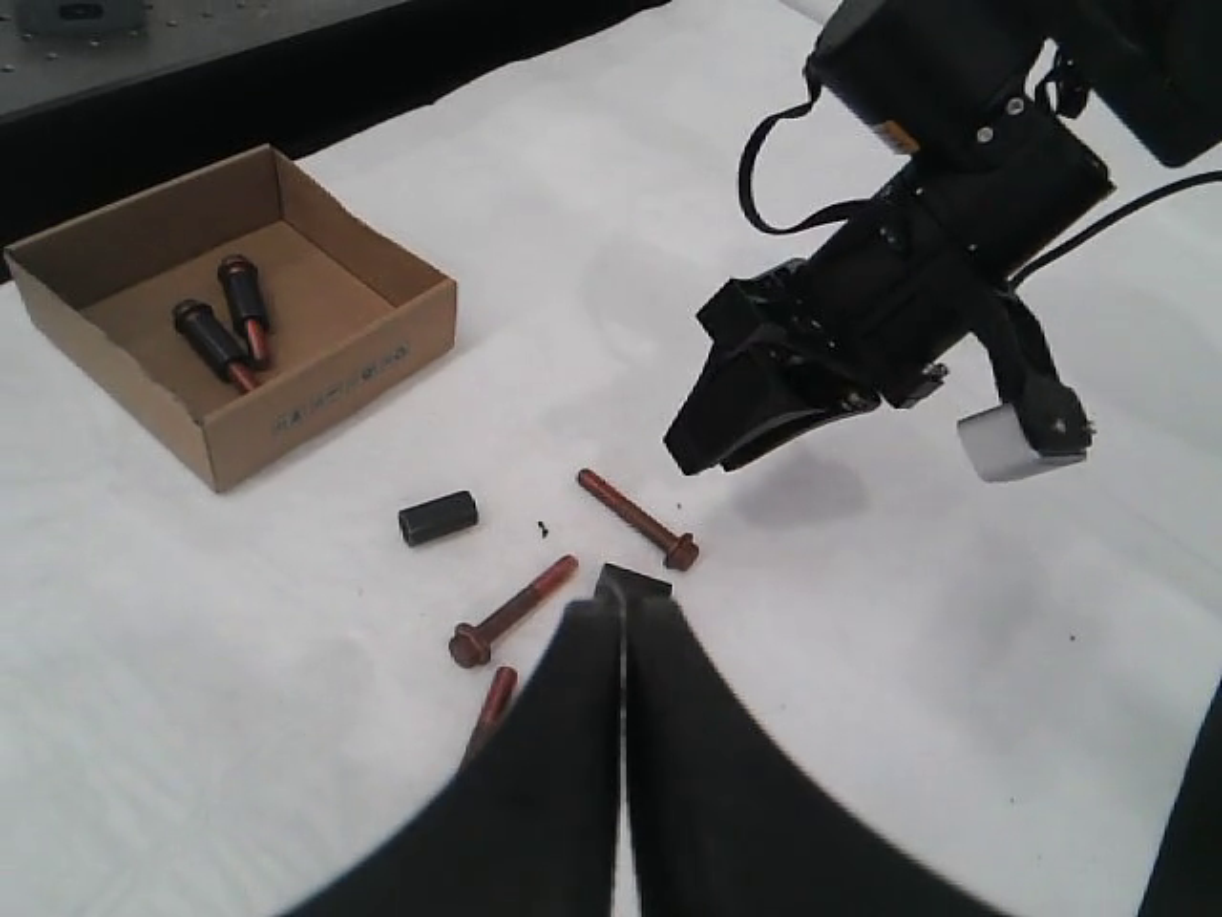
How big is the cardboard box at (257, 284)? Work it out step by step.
Actual size ≈ 15.3 cm
Edges: (96, 381), (359, 223)
Size in the image = √((359 − 96)² + (381 − 223)²) = 307 px
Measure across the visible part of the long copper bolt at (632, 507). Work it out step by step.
Actual size ≈ 6.5 cm
Edges: (600, 476), (692, 564)
Size in the image = √((692 − 600)² + (564 − 476)²) = 127 px
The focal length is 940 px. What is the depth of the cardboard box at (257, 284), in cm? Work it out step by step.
Depth = focal length × actual size / size in the image = 940 × 15.3 / 307 = 46.8 cm
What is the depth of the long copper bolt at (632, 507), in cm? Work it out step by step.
Depth = focal length × actual size / size in the image = 940 × 6.5 / 127 = 48.1 cm
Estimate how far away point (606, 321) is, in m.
0.56
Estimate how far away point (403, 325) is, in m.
0.47
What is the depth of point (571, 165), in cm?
65.1
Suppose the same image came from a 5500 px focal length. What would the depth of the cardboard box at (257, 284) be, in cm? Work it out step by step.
Depth = focal length × actual size / size in the image = 5500 × 15.3 / 307 = 274.1 cm
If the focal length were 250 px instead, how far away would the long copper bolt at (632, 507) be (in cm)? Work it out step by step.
Depth = focal length × actual size / size in the image = 250 × 6.5 / 127 = 12.8 cm
